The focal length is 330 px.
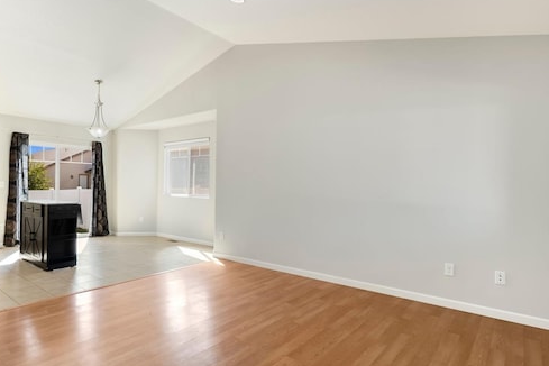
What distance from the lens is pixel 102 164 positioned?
23.3ft

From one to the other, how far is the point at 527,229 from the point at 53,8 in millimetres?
5175

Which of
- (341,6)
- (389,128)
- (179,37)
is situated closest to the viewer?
(341,6)

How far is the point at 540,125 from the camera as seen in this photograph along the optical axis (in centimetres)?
302

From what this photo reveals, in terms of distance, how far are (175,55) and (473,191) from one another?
427cm

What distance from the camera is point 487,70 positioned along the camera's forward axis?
322cm

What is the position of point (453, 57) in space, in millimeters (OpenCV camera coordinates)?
(1706, -1204, 3361)

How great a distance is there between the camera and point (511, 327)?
2.98 metres

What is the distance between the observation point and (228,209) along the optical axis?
5.04 metres

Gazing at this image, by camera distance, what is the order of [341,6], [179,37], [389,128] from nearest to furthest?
1. [341,6]
2. [389,128]
3. [179,37]

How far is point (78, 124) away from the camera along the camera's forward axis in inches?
266

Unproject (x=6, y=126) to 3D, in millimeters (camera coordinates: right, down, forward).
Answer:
(-4852, -1024, 5741)

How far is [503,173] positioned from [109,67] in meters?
5.13

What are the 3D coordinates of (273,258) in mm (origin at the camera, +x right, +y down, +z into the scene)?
(-28, 1040, 4588)

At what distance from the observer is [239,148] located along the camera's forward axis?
16.2 ft

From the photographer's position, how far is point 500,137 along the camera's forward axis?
10.4 feet

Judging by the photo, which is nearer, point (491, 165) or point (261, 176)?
point (491, 165)

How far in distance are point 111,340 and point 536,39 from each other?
13.9 feet

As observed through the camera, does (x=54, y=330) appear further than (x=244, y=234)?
No

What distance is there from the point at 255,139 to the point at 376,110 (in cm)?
172

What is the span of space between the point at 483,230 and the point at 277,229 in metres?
2.31

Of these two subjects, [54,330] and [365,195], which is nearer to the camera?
[54,330]

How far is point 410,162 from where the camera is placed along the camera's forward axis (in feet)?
11.7
